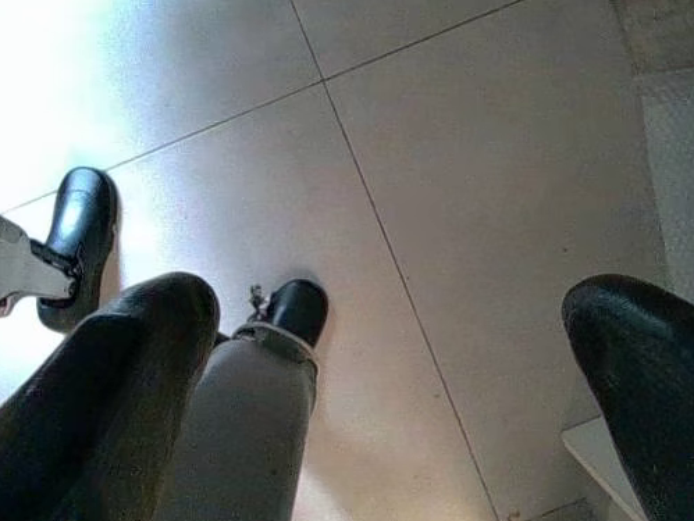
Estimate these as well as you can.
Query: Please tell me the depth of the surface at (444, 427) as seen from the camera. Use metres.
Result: 0.664m or so.
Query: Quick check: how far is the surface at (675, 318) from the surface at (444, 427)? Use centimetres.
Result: roughly 62.2cm
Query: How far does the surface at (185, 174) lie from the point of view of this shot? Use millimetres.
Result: 634mm, roughly.
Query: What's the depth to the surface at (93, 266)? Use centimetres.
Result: Looks like 63.0cm.
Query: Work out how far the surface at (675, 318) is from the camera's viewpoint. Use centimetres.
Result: 7.5cm.
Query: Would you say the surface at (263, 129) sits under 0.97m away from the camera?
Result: Yes
